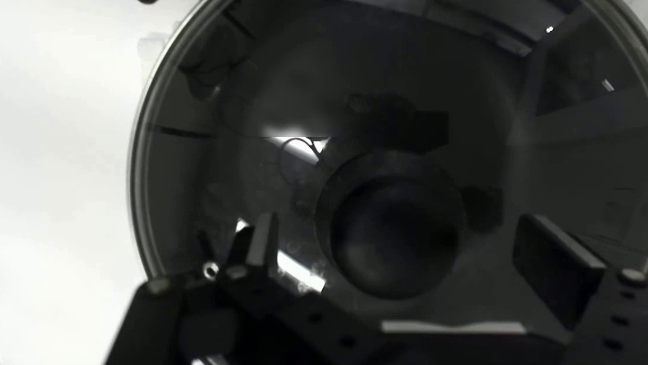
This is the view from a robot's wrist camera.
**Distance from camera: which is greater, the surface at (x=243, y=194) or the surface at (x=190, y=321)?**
The surface at (x=243, y=194)

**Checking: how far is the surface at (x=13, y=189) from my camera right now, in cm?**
35.2 cm

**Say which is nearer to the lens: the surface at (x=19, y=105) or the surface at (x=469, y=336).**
The surface at (x=469, y=336)

